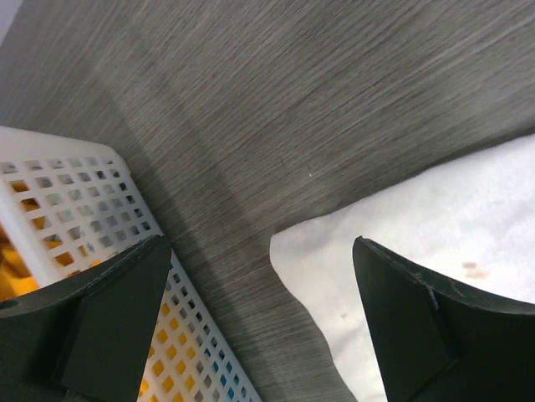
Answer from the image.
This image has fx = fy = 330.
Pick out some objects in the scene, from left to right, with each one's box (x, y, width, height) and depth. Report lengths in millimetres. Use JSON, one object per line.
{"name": "white plastic basket", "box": [0, 127, 260, 275], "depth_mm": 175}
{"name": "orange item", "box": [0, 261, 38, 40], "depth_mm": 192}
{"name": "orange item", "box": [1, 244, 29, 34], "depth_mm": 202}
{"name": "orange item", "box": [12, 181, 16, 12], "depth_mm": 160}
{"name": "orange item", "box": [55, 253, 19, 13], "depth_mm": 158}
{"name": "white cloth", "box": [270, 136, 265, 266], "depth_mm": 161}

